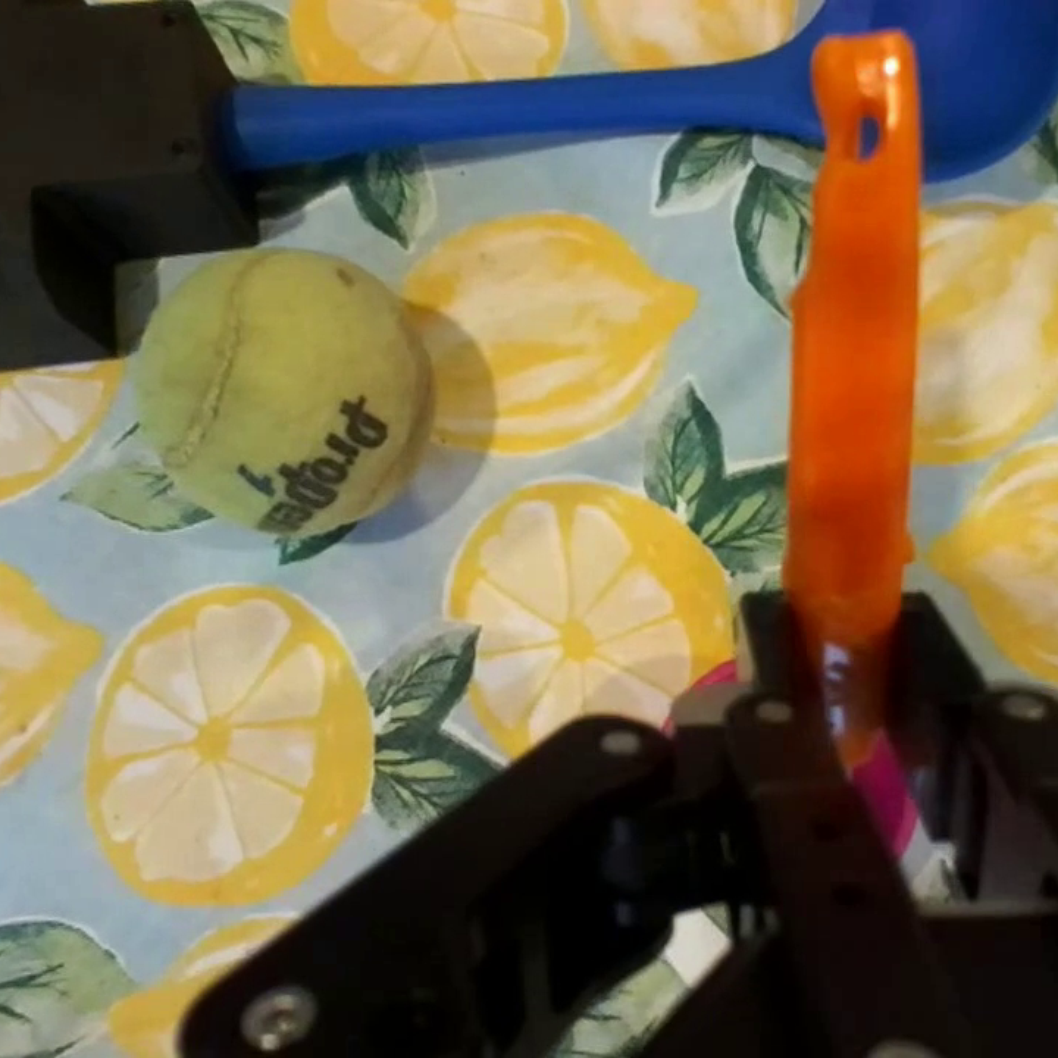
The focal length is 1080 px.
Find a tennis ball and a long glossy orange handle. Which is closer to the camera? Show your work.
Tennis ball: at (279, 369), depth ≈ 22.3 cm
Long glossy orange handle: at (854, 303), depth ≈ 14.6 cm
Compare the depths: 14.6 < 22.3
Answer: long glossy orange handle
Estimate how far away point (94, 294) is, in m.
0.279
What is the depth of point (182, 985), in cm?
26.2
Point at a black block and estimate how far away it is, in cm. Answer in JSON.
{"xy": [31, 171], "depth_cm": 25.3}
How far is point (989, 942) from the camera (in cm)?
9.2
